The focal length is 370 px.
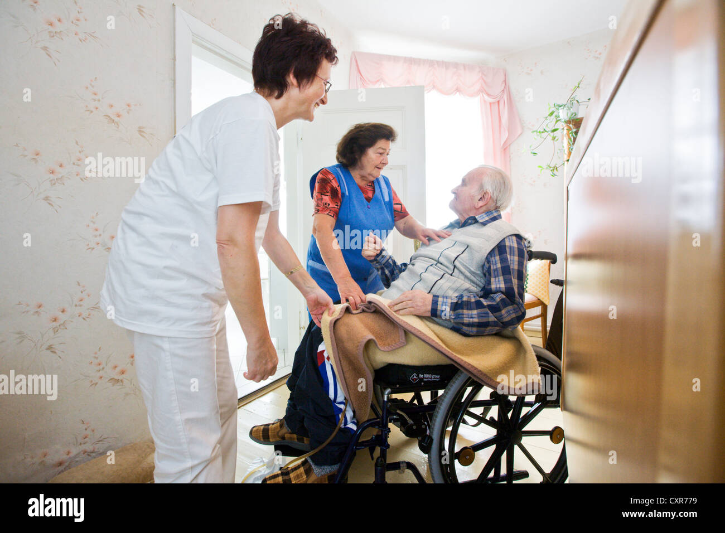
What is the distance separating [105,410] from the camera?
155 centimetres

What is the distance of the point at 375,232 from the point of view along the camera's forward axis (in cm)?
168

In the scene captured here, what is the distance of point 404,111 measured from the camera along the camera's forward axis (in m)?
2.57

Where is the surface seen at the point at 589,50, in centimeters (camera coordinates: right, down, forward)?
(230, -219, 372)

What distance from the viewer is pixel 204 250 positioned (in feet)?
2.72

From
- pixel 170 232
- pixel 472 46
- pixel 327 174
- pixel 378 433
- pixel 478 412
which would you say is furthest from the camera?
pixel 472 46

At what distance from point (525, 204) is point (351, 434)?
363 cm

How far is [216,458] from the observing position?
2.82 ft

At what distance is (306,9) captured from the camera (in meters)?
2.90

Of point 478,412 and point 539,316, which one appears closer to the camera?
point 478,412

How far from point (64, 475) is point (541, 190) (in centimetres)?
434

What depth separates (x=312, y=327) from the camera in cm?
140

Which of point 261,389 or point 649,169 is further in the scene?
point 261,389

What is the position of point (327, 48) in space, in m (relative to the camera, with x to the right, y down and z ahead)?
(-0.10, -0.62, 1.04)

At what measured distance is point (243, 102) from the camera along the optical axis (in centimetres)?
81

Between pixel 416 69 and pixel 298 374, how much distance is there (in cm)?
346

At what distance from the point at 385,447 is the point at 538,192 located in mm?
3710

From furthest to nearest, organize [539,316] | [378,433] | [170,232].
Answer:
[539,316] → [378,433] → [170,232]

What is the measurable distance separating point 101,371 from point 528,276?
3.11m

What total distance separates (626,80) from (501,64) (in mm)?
4407

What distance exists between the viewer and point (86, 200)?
150 cm

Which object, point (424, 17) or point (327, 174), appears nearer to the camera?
point (327, 174)

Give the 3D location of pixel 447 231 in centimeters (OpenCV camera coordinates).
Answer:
(35, -14, 152)
